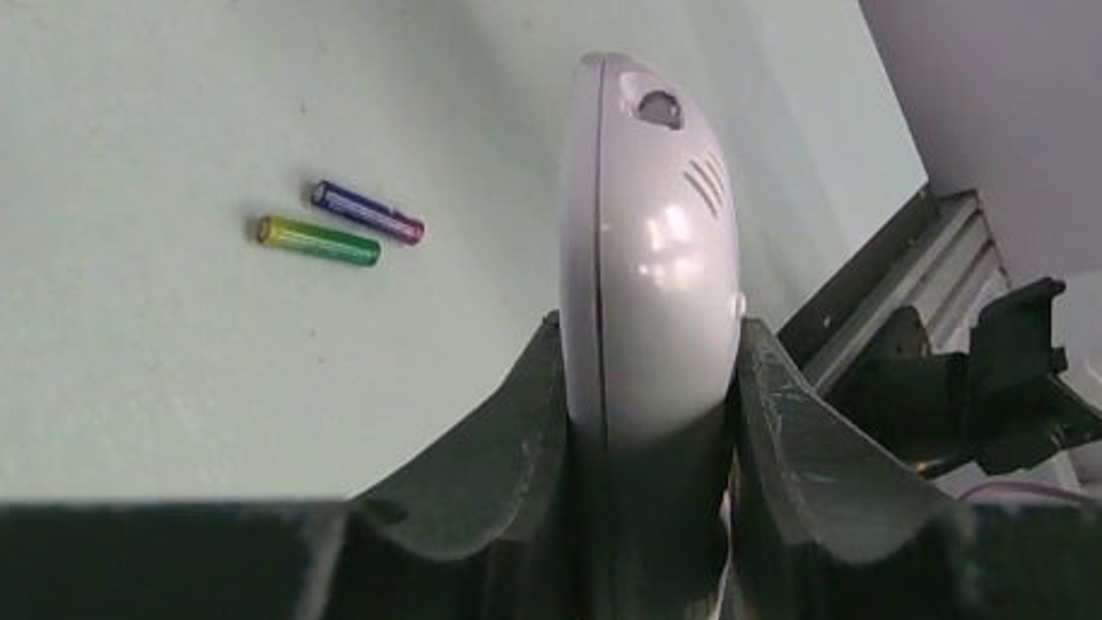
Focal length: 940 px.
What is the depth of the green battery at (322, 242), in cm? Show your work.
True size ≈ 4.4 cm
Endpoints: (256, 228), (378, 254)
Size in pixels = √((378 − 256)² + (254 − 228)²) = 125 px
Depth = focal length × true size / size in pixels = 940 × 4.4 / 125 = 33.1 cm
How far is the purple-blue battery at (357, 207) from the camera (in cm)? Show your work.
True size ≈ 4.6 cm
Endpoints: (312, 190), (423, 234)
Size in pixels = √((423 − 312)² + (234 − 190)²) = 119 px
Depth = focal length × true size / size in pixels = 940 × 4.6 / 119 = 36.3 cm
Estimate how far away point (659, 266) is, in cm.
9.6
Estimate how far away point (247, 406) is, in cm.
29.8
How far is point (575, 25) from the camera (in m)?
0.473
